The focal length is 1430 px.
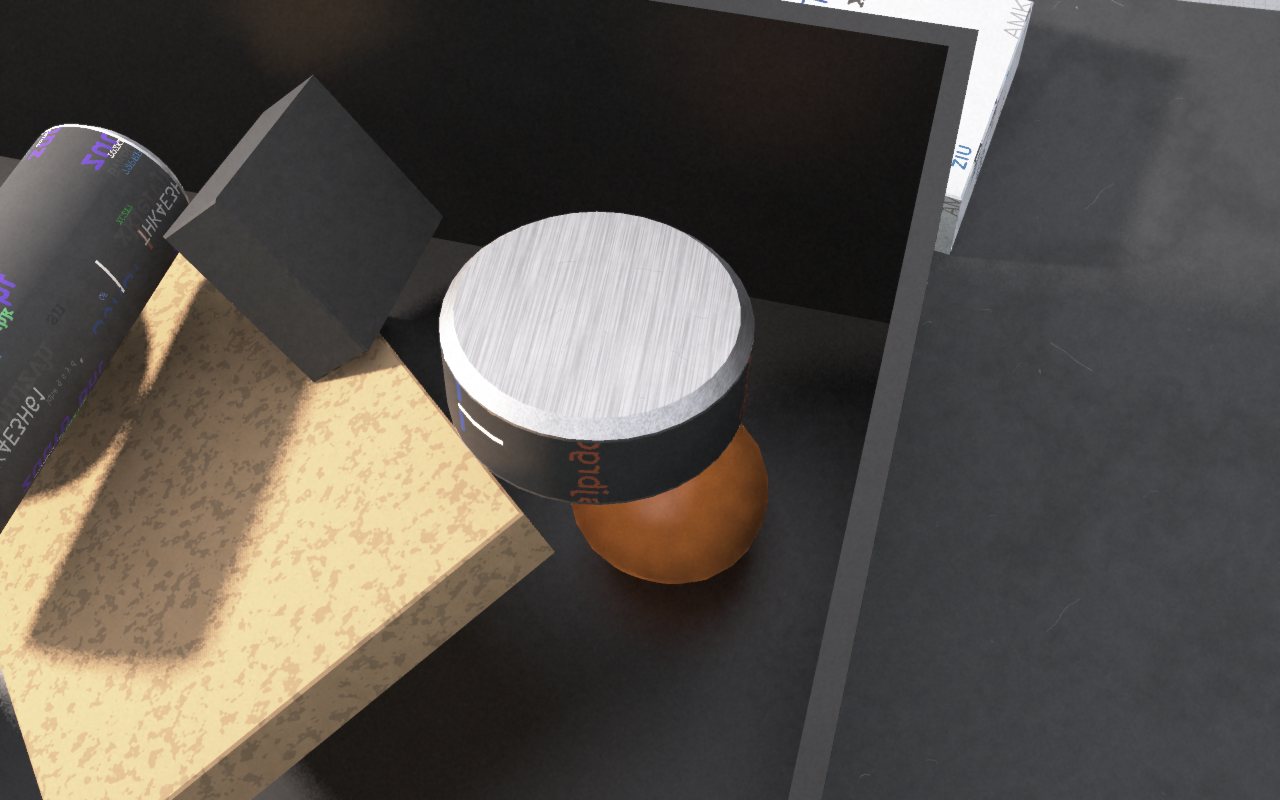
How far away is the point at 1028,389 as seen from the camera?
1.769ft

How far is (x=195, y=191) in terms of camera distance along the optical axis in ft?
1.981

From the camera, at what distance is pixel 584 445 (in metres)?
0.360

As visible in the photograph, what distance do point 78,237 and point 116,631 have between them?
113mm

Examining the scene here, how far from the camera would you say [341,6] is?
1.503ft

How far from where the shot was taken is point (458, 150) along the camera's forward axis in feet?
1.703

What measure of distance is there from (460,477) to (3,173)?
34.5cm

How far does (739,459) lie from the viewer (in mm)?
471

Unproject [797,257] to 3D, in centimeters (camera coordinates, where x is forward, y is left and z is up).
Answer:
(52.6, -5.8, 5.2)

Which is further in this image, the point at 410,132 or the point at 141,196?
the point at 410,132

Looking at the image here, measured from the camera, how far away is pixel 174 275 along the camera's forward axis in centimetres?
49.7

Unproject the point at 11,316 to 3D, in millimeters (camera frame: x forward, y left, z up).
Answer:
(391, 172, 23)

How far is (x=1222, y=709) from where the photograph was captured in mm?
484

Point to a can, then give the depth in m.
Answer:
(596,357), 0.371 m

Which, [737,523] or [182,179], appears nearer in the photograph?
[737,523]

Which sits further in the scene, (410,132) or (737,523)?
(410,132)

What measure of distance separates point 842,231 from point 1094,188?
135mm

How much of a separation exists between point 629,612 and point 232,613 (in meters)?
0.165
